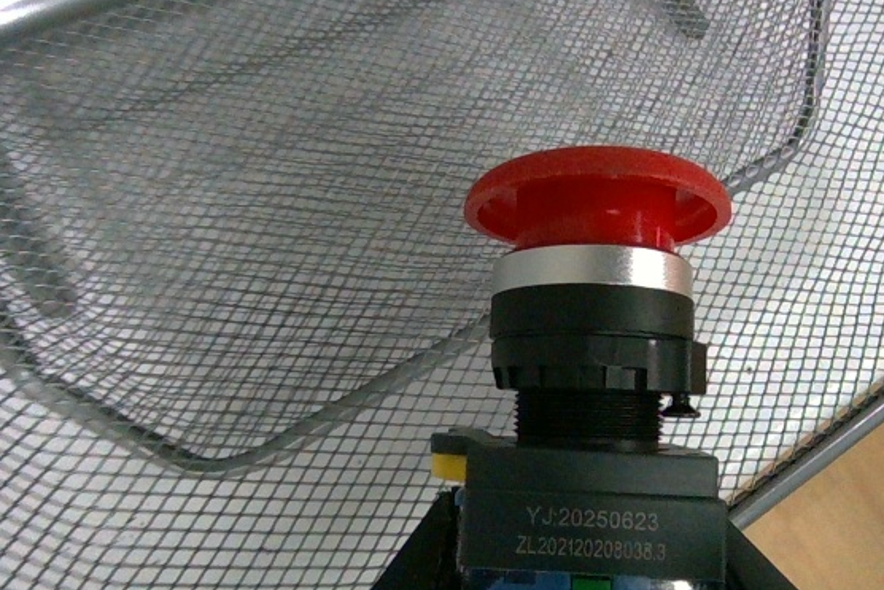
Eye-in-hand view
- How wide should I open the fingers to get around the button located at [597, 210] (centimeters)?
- 1.2 cm
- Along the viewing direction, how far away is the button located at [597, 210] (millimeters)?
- 80 mm
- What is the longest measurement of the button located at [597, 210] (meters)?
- 0.033 m
